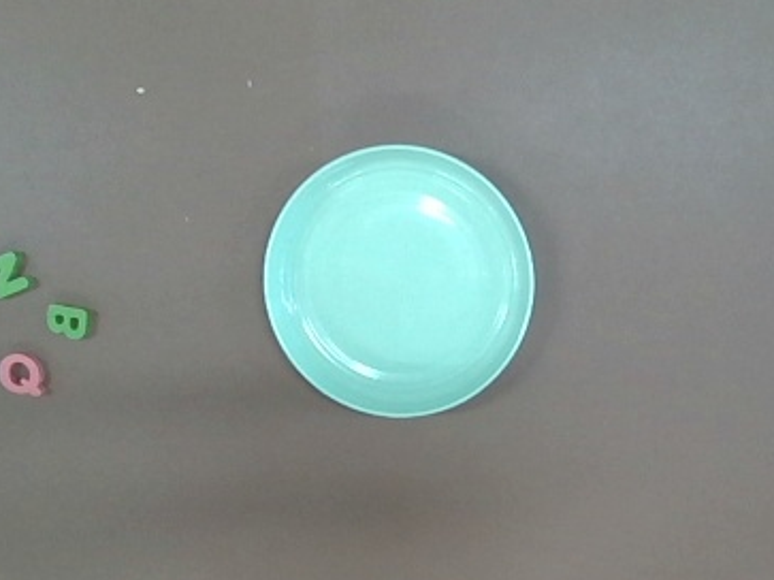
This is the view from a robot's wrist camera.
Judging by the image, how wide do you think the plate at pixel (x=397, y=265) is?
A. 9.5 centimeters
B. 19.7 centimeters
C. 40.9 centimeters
B
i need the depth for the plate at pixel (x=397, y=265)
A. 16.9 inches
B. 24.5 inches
B
